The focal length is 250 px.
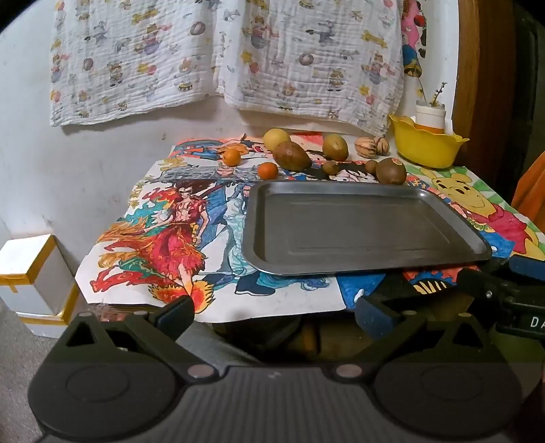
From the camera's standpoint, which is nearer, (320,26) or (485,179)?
(320,26)

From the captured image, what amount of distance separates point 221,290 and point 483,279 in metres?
0.211

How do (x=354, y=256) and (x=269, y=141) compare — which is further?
(x=269, y=141)

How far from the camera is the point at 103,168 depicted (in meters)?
0.590

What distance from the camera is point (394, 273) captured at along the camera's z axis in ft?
0.750

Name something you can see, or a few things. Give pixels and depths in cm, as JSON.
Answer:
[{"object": "dull brown oval fruit", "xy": [292, 155], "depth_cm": 42.9}, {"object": "flat rectangular grey metal tray", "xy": [358, 228], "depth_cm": 30.0}]

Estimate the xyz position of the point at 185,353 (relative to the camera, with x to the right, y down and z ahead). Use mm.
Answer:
(-27, 35, 66)

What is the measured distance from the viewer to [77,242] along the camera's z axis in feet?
2.342

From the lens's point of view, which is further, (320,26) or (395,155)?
(395,155)

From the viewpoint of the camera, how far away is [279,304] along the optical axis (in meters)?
0.201

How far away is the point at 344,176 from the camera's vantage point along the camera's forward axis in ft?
1.439

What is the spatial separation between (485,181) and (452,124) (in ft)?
0.730

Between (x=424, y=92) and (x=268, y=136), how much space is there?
50.6cm

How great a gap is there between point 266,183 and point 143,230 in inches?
7.41

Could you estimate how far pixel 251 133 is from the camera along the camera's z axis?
1.994 ft

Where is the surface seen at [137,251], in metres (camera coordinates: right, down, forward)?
(-0.149, 0.017, 0.243)

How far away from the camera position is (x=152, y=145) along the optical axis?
1.917 ft

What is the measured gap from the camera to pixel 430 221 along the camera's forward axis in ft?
1.045
